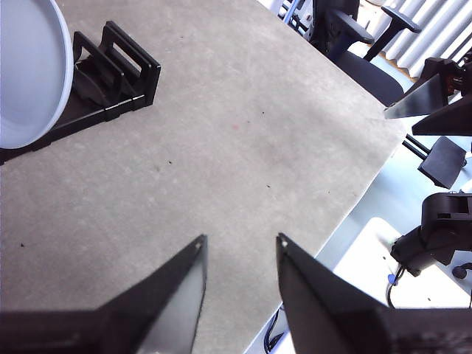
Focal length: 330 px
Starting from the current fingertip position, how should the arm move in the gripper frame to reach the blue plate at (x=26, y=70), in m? The blue plate at (x=26, y=70) is 0.254 metres left, 0.052 metres up and 0.301 metres forward.
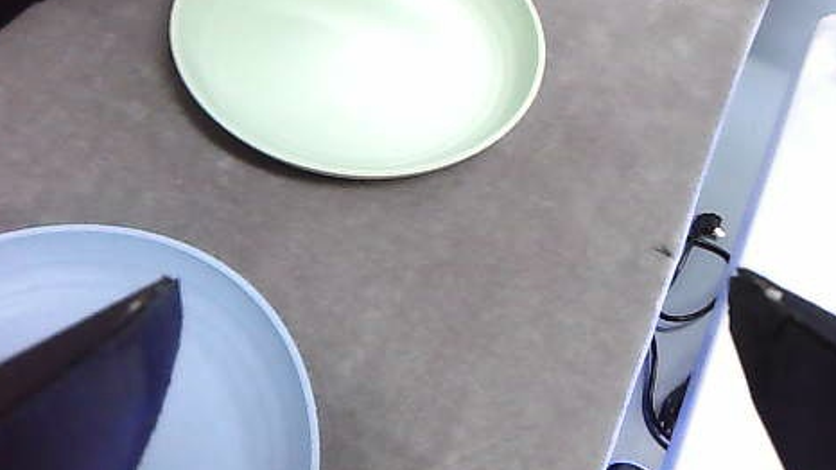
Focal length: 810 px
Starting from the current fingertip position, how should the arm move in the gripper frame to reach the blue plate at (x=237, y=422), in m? The blue plate at (x=237, y=422) is 0.086 metres left, 0.147 metres down and 0.147 metres forward.
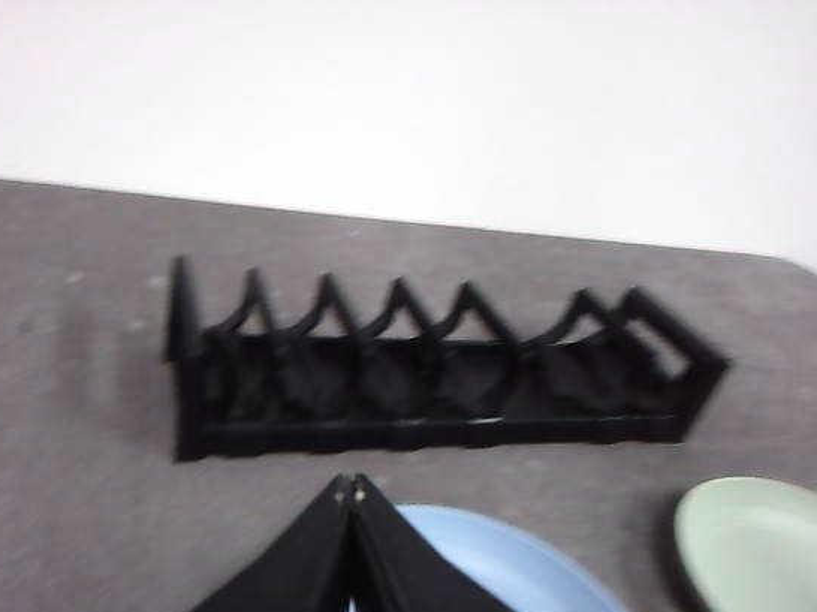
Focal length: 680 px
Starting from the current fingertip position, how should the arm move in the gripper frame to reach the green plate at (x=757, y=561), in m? The green plate at (x=757, y=561) is 0.263 metres right, 0.204 metres down and 0.251 metres forward.
